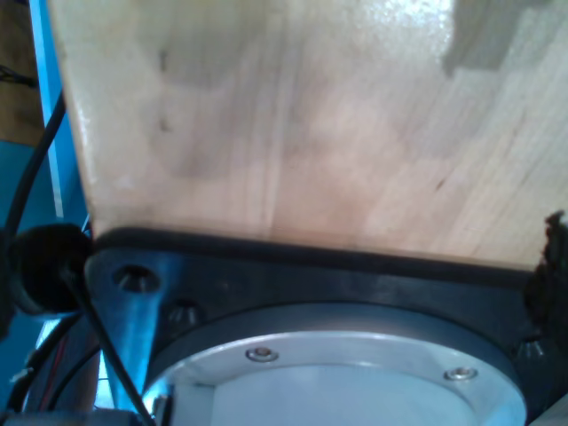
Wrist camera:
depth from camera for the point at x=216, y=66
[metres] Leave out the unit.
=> 0.100
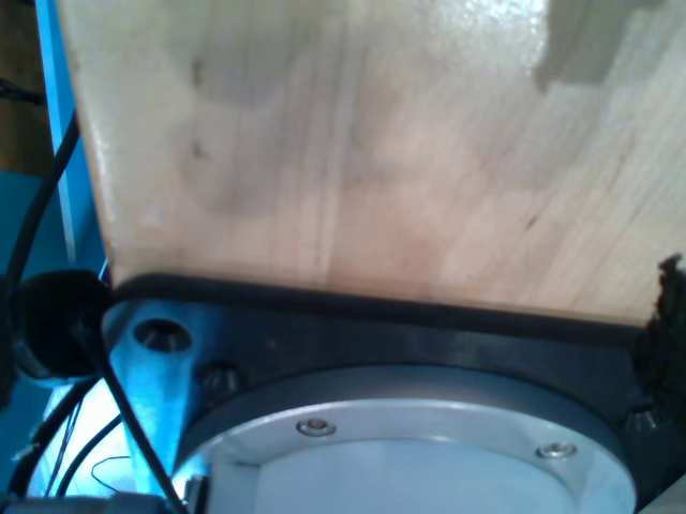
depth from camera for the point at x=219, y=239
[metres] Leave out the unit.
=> 0.125
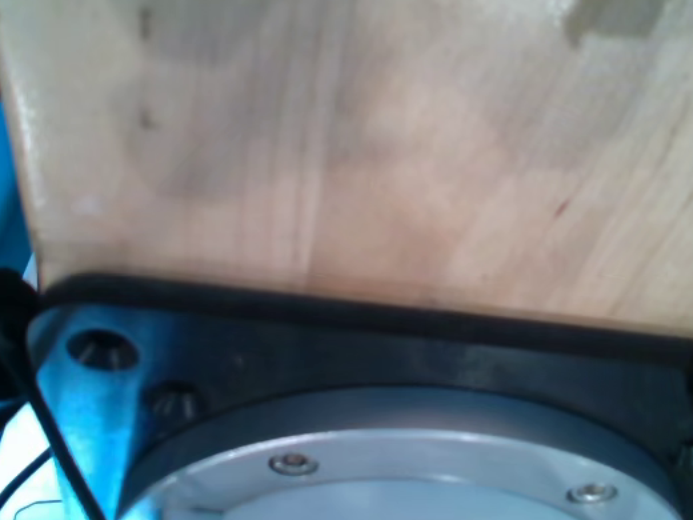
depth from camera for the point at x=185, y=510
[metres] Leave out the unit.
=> 0.152
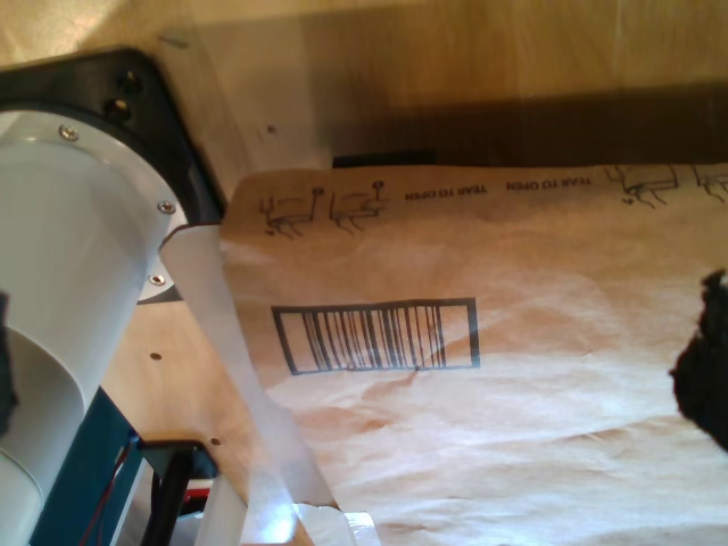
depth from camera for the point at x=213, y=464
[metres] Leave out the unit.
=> 0.524
